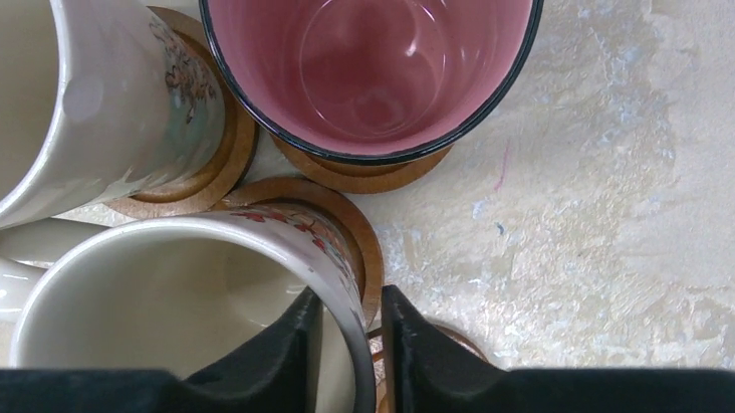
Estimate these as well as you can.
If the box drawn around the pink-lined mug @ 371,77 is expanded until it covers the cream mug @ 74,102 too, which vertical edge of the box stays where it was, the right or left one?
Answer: right
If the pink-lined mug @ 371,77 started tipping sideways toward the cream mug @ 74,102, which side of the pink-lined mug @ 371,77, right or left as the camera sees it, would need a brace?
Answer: left
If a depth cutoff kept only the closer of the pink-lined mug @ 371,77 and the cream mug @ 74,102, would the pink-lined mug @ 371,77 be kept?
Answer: no
